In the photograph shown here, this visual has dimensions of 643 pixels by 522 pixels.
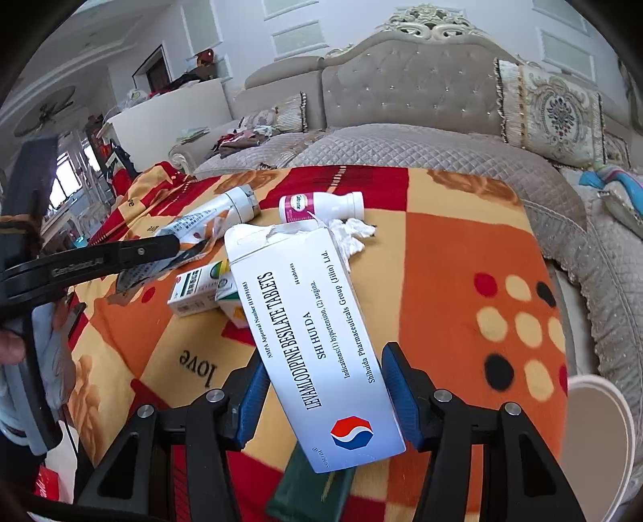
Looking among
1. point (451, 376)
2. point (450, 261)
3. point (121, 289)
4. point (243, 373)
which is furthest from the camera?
point (450, 261)

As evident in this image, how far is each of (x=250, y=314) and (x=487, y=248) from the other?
27.3 cm

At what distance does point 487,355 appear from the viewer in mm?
164

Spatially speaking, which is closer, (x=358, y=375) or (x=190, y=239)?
(x=358, y=375)

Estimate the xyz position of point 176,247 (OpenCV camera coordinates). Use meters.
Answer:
(-0.113, -0.029, 0.164)

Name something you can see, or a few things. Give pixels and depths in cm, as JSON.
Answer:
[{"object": "white cardboard tablet box", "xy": [310, 333], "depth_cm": 9.7}]

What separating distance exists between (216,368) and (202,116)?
2.175m

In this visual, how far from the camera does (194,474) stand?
0.042 meters

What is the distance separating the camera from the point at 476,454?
4.54 inches

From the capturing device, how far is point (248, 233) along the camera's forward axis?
4.04 inches

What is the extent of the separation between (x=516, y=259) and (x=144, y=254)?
1.170 ft

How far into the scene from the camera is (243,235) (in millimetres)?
103

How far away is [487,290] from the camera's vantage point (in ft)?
0.677

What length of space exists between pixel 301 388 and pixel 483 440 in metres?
0.074

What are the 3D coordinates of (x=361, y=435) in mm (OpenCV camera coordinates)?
(16, 64, 92)

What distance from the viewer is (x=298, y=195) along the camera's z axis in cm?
30.8

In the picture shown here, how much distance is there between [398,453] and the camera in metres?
0.090

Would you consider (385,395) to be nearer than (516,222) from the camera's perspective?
Yes
